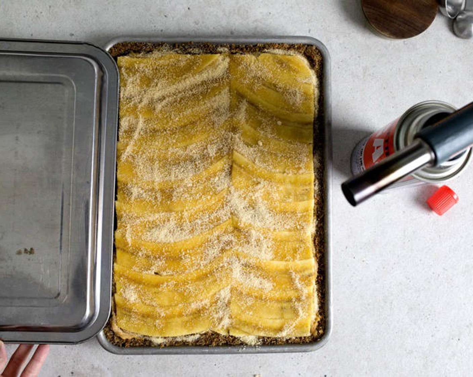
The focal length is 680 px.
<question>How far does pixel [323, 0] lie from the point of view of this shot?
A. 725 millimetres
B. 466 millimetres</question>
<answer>A</answer>
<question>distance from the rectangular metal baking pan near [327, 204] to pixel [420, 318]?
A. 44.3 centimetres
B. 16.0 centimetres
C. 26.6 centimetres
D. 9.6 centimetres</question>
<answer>B</answer>
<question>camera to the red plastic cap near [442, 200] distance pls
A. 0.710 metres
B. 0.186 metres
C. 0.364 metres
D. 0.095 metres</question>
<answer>A</answer>
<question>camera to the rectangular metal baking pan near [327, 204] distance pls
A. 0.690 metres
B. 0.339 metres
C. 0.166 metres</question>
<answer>A</answer>
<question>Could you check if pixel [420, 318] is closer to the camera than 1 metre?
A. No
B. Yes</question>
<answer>B</answer>
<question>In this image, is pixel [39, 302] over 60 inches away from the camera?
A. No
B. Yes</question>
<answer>A</answer>
